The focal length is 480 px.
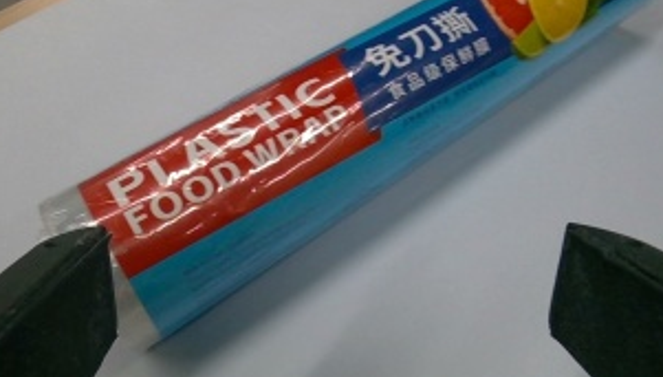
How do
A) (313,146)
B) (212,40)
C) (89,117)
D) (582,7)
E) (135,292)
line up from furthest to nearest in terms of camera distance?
(212,40) > (89,117) > (582,7) > (313,146) > (135,292)

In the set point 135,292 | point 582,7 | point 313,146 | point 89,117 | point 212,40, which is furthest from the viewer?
point 212,40

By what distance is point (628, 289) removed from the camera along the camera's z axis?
0.081 m

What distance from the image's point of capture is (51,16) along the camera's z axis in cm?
36.4

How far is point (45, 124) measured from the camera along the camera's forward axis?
0.870 feet

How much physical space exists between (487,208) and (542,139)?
0.165 ft

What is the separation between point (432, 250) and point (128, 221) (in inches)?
4.50

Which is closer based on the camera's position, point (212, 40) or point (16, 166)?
point (16, 166)

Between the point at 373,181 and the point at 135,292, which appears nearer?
the point at 135,292

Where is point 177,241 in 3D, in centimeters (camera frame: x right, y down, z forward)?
(-4.8, 1.7, 14.5)

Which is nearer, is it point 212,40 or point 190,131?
point 190,131

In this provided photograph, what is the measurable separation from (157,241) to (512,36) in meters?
0.158

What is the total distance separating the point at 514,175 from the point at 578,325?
0.133m

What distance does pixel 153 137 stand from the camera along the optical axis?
0.815ft

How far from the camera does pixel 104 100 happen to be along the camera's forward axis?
277 millimetres

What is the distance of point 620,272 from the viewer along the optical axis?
8.2 centimetres

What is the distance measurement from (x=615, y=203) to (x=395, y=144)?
96mm

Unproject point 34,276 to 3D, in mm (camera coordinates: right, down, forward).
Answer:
(-45, 13, 68)

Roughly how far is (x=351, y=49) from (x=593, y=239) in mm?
117

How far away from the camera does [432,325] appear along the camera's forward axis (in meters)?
0.170

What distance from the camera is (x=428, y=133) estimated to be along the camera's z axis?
0.189 meters

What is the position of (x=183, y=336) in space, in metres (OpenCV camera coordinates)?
(-0.055, 0.055, 0.171)

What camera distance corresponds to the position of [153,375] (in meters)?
0.159
